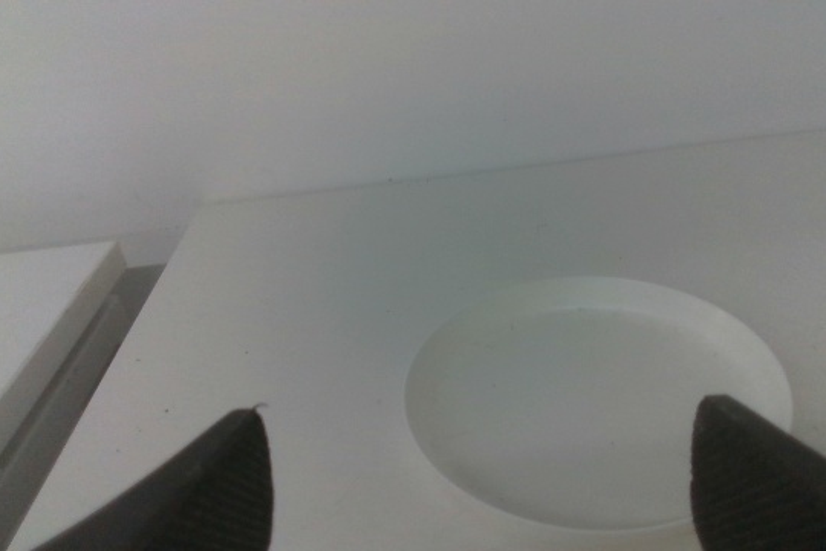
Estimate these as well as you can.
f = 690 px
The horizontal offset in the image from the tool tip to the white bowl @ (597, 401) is 6.5 centimeters to the right.
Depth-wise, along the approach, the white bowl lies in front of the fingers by 19.8 centimeters.
